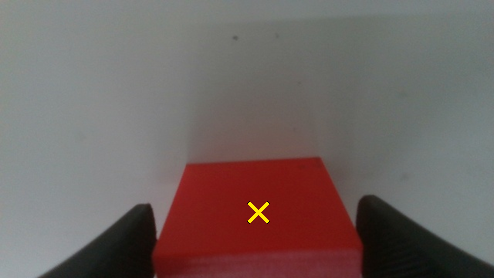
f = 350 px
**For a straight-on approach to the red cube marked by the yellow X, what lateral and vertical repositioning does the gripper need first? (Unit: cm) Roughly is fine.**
Left: 0 centimetres and up: 1 centimetre

